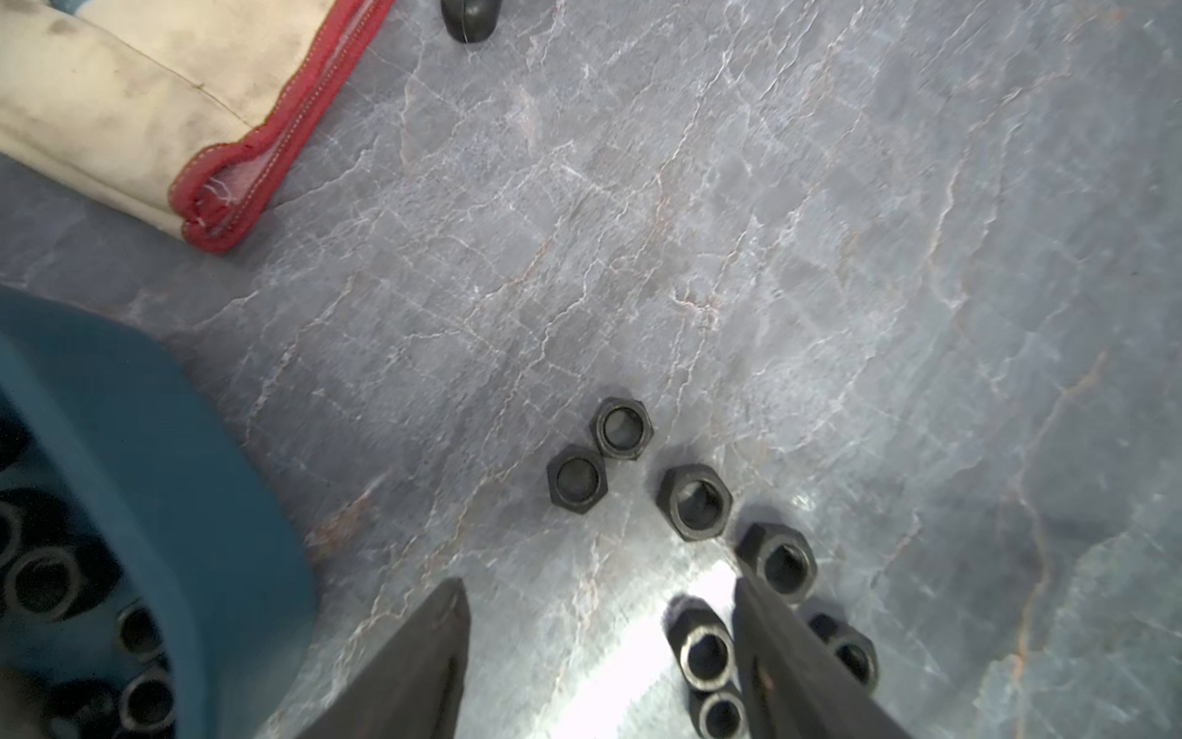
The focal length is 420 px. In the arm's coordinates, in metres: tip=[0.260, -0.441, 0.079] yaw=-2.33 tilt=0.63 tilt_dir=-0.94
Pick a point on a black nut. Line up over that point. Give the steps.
Black nut: pixel (576, 473)
Where the gripper would land: (575, 533)
Error right in the image ≈ -0.001 m
Error up in the image ≈ 0.021 m
Image right, in the arm's axes = (cos(yaw), sin(yaw)) = (cos(-2.33), sin(-2.33)) = (-0.688, -0.725)
Image up, in the arm's axes = (-sin(yaw), cos(yaw)) = (0.725, -0.688)
Move = error right · image right + error up · image up = -0.001 · (-0.688, -0.725) + 0.021 · (0.725, -0.688) = (0.016, -0.014) m
New position = tip + move = (0.260, -0.441) + (0.016, -0.014) = (0.276, -0.455) m
Distance to move = √(0.016² + (-0.014)²) = 0.021 m
Lined up already (within 0.02 m)? 0.021 ≥ 0.02, so no
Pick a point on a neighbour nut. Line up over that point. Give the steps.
Neighbour nut: pixel (847, 642)
Where the gripper would land: (575, 533)
Error right in the image ≈ 0.097 m
Error up in the image ≈ -0.036 m
Image right, in the arm's axes = (cos(yaw), sin(yaw)) = (cos(-2.33), sin(-2.33)) = (-0.688, -0.725)
Image up, in the arm's axes = (-sin(yaw), cos(yaw)) = (0.725, -0.688)
Move = error right · image right + error up · image up = 0.097 · (-0.688, -0.725) + (-0.036) · (0.725, -0.688) = (-0.093, -0.046) m
New position = tip + move = (0.260, -0.441) + (-0.093, -0.046) = (0.167, -0.487) m
Distance to move = √((-0.093)² + (-0.046)²) = 0.104 m
Lined up already (within 0.02 m)? 0.104 ≥ 0.02, so no
